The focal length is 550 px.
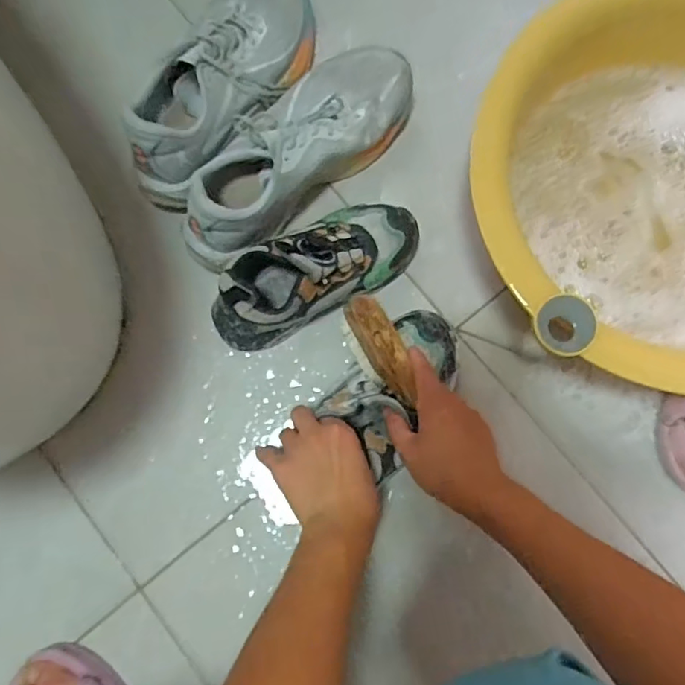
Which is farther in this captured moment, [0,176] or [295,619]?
[0,176]

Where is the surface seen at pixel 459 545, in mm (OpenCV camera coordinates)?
(116, 201, 544)

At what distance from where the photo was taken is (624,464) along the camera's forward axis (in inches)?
21.20

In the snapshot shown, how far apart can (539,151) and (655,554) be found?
405mm

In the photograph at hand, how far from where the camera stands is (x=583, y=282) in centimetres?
51.1

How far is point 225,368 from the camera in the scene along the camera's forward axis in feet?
1.84

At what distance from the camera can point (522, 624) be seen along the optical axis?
515mm

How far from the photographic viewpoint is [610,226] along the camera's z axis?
0.53 meters

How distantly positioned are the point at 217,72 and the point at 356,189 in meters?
0.18

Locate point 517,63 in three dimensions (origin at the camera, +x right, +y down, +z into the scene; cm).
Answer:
(14.5, -23.1, 45.5)

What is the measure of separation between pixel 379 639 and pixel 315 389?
0.797 feet

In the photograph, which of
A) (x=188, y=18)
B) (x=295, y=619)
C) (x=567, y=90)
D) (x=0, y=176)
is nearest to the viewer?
(x=295, y=619)

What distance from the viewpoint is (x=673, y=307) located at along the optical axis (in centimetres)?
51.3

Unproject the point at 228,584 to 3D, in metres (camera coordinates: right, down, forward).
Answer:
(-0.108, 0.229, 0.519)

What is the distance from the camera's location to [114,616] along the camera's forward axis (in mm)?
513

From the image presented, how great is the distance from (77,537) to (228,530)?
0.14 m

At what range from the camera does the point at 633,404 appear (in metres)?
0.55

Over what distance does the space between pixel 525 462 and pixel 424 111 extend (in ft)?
1.31

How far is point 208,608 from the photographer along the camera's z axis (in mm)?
514

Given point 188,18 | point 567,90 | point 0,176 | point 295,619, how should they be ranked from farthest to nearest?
point 188,18
point 567,90
point 0,176
point 295,619

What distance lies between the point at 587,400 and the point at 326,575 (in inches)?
13.51

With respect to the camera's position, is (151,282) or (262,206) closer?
(262,206)

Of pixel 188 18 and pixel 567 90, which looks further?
pixel 188 18
